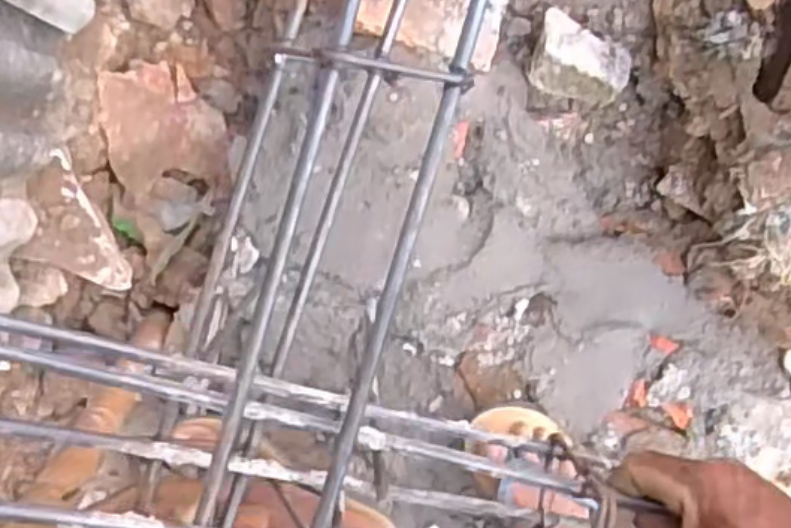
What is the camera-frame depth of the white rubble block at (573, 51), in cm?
106.0
